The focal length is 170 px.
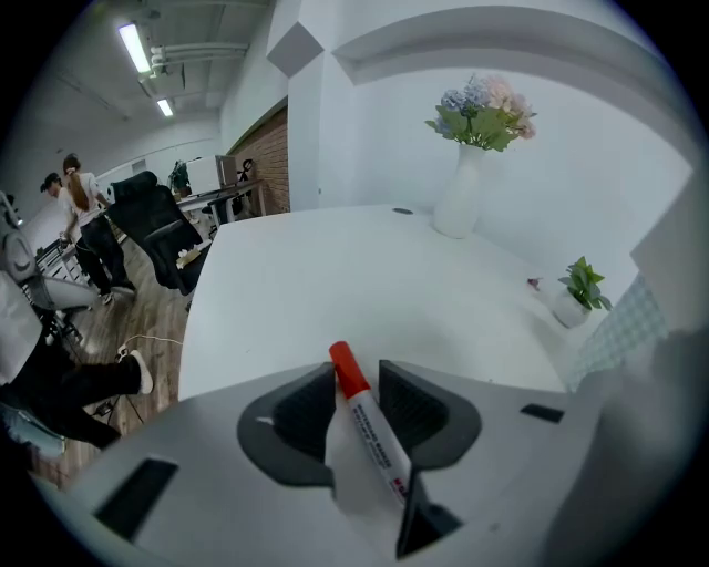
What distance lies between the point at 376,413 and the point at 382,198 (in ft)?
2.82

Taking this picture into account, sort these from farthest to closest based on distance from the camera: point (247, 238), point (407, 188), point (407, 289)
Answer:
point (407, 188), point (247, 238), point (407, 289)

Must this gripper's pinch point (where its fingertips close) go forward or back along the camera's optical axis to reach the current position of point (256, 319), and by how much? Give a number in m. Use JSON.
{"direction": "forward", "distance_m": 0.027}

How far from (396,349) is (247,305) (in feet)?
0.48

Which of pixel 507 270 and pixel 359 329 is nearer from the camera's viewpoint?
pixel 359 329

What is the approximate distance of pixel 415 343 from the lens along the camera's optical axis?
0.13 meters

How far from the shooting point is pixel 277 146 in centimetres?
136.6

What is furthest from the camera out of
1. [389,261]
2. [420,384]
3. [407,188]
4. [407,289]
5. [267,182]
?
[267,182]

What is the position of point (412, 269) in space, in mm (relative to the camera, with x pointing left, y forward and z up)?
(-77, 225, 19)

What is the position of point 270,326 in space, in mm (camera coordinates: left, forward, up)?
(74, 133, -37)

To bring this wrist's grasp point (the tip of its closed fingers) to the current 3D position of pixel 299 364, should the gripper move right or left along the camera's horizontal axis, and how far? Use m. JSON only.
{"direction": "left", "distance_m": 0.049}

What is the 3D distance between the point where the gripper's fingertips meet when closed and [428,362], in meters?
0.05

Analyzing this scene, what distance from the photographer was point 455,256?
275mm

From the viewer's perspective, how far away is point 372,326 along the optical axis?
143mm

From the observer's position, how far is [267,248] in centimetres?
24.5

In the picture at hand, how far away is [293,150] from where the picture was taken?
82.6cm

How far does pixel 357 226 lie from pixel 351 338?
0.892 feet

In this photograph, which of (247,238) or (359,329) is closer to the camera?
(359,329)

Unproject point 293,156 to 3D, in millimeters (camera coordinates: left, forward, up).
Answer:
(394, 853, 787)

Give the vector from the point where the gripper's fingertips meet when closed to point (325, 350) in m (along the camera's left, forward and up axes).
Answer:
(0.032, 0.011, 0.002)

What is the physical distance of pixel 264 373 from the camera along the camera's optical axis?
0.332 feet

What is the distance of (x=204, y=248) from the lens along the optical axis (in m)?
0.82

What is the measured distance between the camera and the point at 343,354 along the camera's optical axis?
12.1 cm

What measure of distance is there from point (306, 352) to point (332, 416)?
4.9cm

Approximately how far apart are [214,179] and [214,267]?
1286 millimetres

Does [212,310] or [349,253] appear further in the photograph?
[349,253]

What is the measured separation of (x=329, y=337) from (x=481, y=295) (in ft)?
0.65
